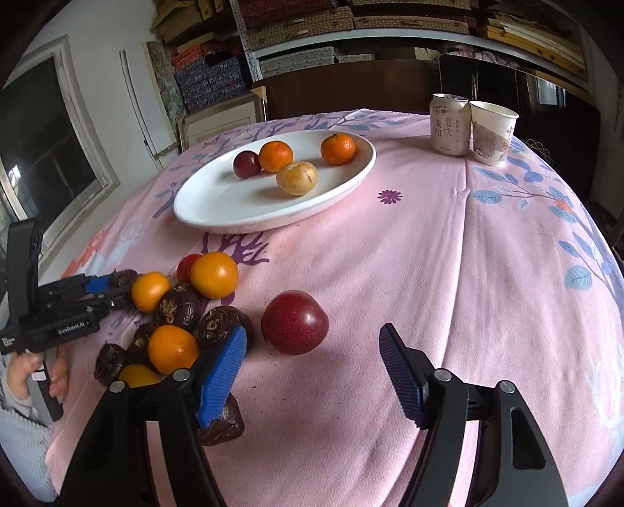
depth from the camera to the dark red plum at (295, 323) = 4.9 in
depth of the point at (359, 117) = 17.9 in
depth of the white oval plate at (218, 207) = 11.0 in
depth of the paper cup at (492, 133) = 8.3 in
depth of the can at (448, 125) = 9.9 in
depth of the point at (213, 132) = 45.7 in
